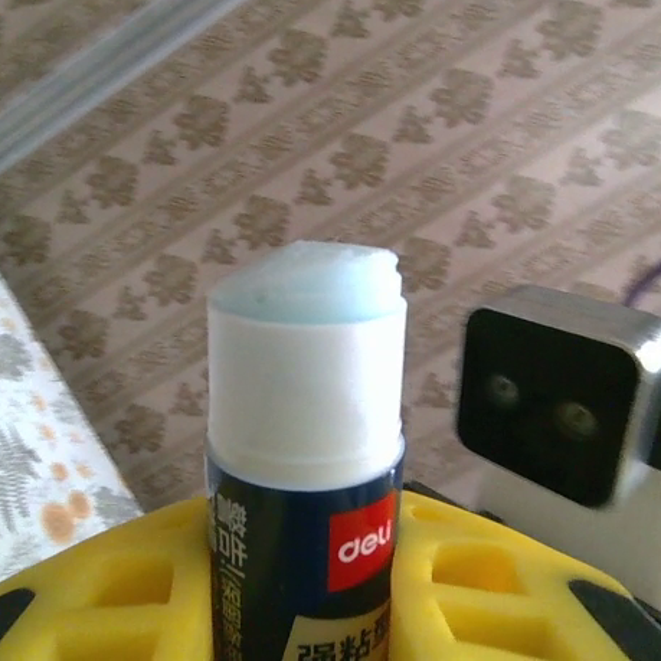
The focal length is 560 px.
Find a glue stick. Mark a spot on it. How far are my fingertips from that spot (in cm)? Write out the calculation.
Where the fingertips would meet: pixel (299, 521), depth ≈ 9.4 cm
Glue stick: pixel (307, 323), depth ≈ 5.9 cm
Forward = object depth - fingertip depth = 5.9 - 9.4 = -3.5 cm
Right of the fingertips ≈ 0.0 cm
Down from the fingertips ≈ -3.4 cm
Distance = √(forward² + right² + down²) = √((-3.5)² + 0.0² + (-3.4)²) = 4.9 cm
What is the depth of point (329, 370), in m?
0.060
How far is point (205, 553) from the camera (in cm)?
7.5
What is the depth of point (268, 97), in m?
0.666
